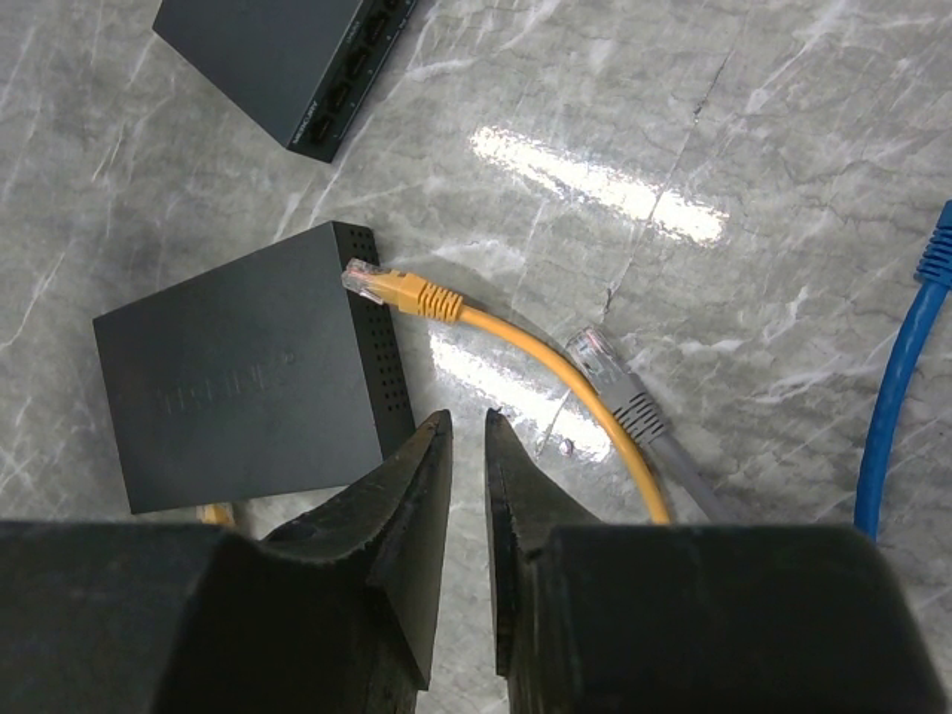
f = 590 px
1. Is the yellow plug located at (414, 296) on the left or right of the gripper as seen in the photo?
left
2. Along the approach axis only, how far from the fingertips to the yellow plug located at (414, 296) (centimeters)? Roughly is fine.
Roughly 6 centimeters.
